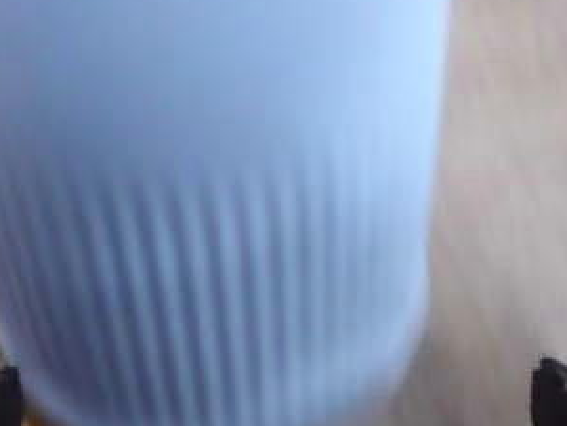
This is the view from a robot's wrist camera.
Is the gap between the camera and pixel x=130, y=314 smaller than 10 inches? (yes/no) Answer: Yes.
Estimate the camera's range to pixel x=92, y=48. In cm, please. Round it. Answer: Its depth is about 11 centimeters.
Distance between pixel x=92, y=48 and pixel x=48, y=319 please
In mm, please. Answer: 55 millimeters or so.
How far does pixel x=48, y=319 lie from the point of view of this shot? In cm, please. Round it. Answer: Looks like 14 centimeters.
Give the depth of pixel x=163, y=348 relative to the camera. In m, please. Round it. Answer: Its depth is about 0.14 meters.
